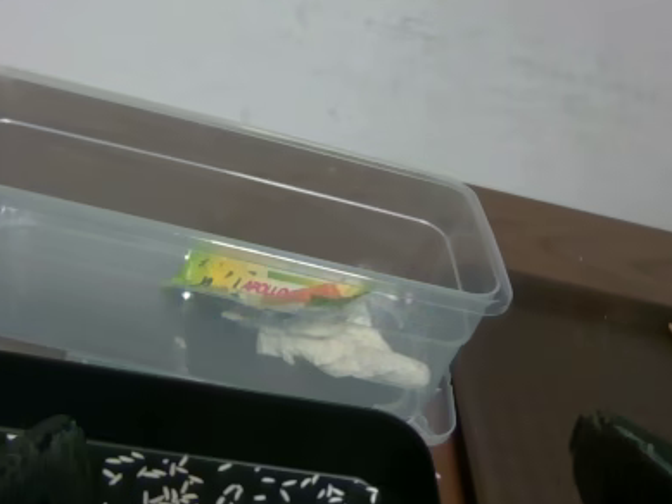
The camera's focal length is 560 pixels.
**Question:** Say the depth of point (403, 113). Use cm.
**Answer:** around 58.1 centimetres

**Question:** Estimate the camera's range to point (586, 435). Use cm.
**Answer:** around 8.9 centimetres

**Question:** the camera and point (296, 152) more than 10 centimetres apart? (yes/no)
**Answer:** yes

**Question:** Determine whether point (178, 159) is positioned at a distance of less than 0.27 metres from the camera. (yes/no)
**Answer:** no

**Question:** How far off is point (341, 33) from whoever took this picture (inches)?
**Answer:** around 21.2 inches

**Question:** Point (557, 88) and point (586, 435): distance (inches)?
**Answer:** around 21.5 inches

